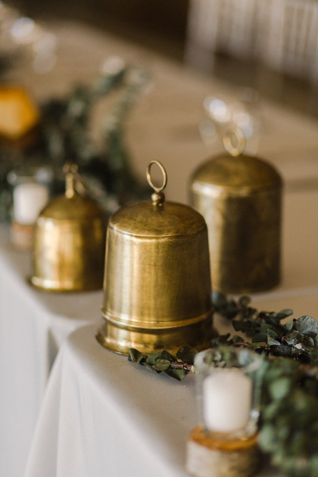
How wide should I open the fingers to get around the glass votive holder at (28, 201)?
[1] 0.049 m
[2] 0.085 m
[1]

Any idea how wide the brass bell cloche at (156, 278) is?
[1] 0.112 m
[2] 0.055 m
[1]

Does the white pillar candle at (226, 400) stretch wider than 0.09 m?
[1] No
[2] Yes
[1]

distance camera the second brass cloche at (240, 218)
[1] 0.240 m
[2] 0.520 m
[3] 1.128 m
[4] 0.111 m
[3]

